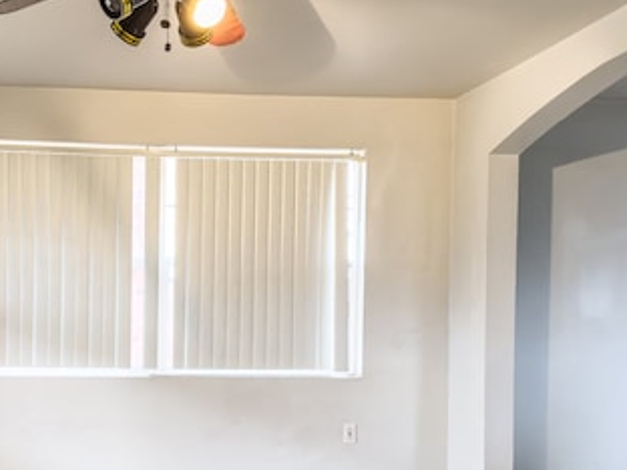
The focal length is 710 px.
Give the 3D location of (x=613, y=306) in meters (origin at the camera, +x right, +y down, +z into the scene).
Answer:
(1.84, 0.46, 4.82)

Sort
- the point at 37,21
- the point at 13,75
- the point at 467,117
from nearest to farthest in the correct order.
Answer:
the point at 37,21 < the point at 13,75 < the point at 467,117

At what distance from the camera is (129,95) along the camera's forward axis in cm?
421

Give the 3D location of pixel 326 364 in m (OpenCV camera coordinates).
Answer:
(0.07, 0.81, 4.44)

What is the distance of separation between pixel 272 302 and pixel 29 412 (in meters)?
1.60

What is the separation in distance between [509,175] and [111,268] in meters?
2.34

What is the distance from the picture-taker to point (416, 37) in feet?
11.3

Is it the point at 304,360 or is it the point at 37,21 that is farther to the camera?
the point at 304,360

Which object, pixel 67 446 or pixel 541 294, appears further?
pixel 541 294

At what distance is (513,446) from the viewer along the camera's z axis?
4.39 meters

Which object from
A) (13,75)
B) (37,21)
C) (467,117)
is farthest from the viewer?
(467,117)

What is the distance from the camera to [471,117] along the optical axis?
4.46m

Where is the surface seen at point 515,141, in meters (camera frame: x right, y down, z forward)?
(1.05, -0.49, 4.09)

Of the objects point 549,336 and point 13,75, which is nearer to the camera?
point 13,75

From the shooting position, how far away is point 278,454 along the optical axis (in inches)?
169

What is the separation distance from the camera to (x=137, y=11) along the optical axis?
2.04 m

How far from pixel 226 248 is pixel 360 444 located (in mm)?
1472

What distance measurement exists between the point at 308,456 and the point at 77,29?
2.77m

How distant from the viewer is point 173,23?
315cm

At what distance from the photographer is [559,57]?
11.7 ft

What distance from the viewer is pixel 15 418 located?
3933 mm

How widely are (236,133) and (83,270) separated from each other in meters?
1.24

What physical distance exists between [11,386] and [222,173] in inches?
70.5
